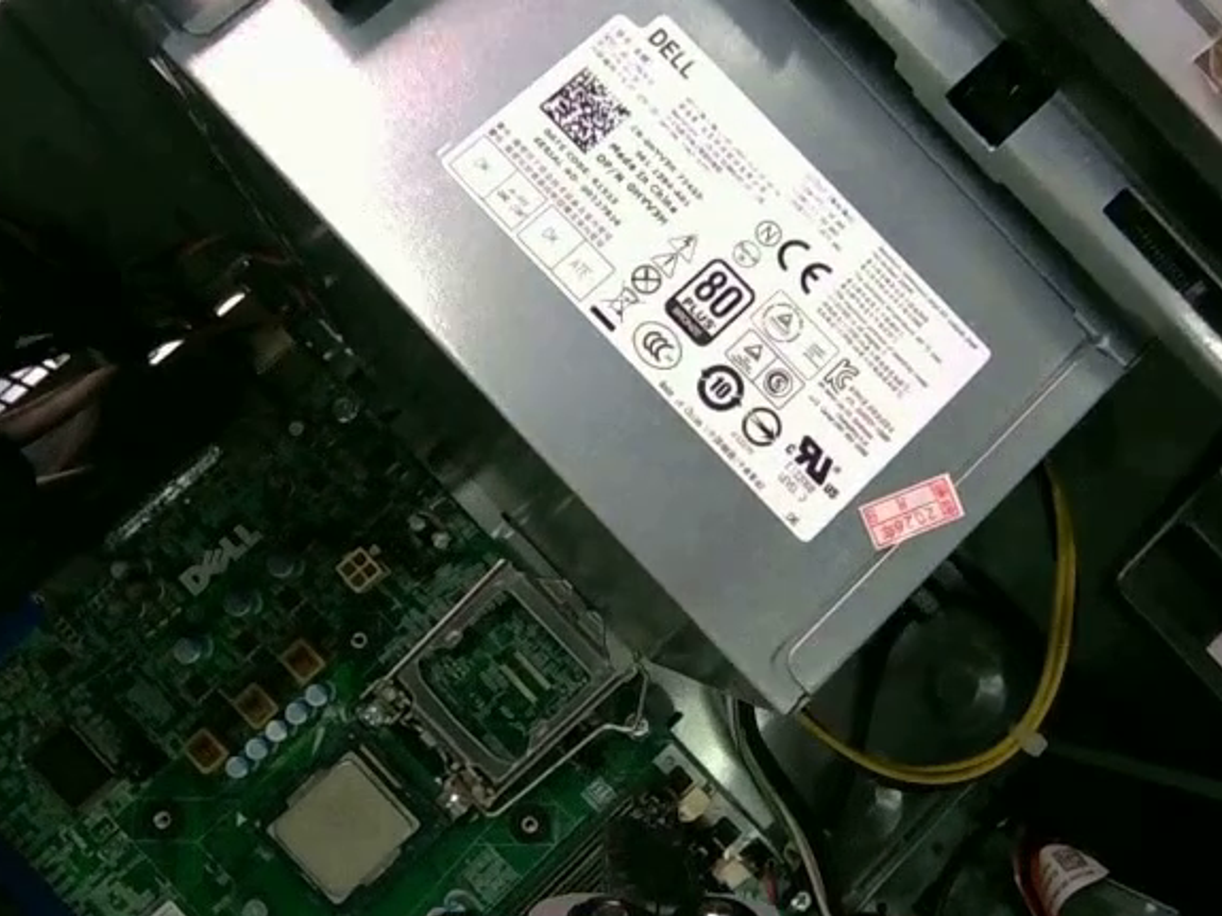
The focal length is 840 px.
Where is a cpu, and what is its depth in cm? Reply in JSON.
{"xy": [345, 825], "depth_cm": 24.0}
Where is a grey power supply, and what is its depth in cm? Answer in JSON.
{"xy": [640, 319], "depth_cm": 12.3}
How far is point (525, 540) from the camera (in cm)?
26.2
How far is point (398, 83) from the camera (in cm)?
12.3
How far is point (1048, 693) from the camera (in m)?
0.19
